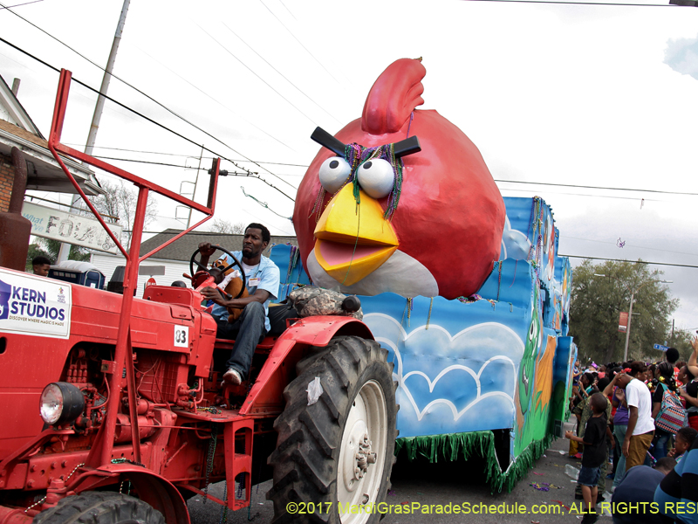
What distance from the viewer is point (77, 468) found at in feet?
7.49

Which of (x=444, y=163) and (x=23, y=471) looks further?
(x=444, y=163)

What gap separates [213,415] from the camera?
285 cm

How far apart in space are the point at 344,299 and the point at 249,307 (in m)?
0.91

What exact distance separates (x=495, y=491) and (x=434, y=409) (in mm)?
1319

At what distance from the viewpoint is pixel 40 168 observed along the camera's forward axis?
387 inches

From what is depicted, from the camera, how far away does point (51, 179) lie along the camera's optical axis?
10.6 meters

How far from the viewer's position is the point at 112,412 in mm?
2198

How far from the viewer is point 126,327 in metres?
2.23

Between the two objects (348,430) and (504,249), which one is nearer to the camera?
(348,430)

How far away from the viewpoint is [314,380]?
9.89 ft

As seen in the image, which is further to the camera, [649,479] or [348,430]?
[348,430]

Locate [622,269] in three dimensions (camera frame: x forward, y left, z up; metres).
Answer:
(33.36, -17.12, -0.46)

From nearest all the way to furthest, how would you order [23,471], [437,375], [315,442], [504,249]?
[23,471] < [315,442] < [437,375] < [504,249]

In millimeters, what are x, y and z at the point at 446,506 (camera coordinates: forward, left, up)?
(4944, -894, -2245)

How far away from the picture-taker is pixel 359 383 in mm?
3298

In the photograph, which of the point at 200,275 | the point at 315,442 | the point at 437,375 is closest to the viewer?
the point at 315,442

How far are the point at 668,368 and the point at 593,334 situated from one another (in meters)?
29.9

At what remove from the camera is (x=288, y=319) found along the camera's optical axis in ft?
12.4

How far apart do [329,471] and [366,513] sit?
34.3 inches

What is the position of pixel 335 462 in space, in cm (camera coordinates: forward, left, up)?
(289, 7, -107)

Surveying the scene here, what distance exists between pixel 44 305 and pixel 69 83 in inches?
35.6

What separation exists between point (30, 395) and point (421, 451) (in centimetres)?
352
